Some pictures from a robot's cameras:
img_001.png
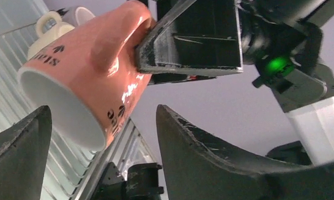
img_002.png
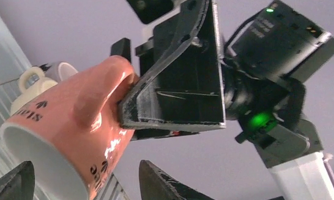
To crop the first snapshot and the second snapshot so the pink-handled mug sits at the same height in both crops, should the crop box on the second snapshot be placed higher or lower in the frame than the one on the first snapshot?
lower
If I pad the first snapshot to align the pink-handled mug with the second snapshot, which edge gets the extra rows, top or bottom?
top
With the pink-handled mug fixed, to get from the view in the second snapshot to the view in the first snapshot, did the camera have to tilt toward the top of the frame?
no
